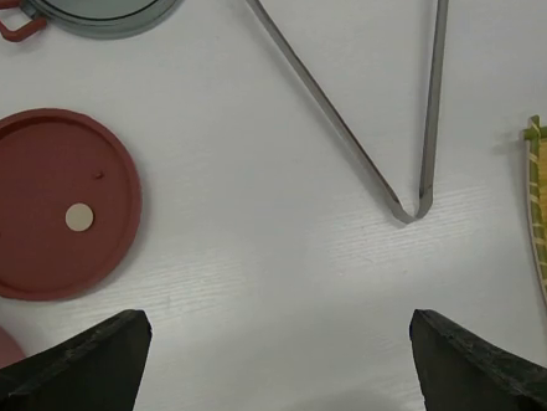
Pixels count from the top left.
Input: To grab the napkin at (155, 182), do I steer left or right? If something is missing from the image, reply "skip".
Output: skip
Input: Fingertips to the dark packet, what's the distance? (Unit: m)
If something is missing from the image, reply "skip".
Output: skip
Input: Give the pixel coordinates of a red handle. If something is missing from the image, reply "skip".
Output: (20, 32)
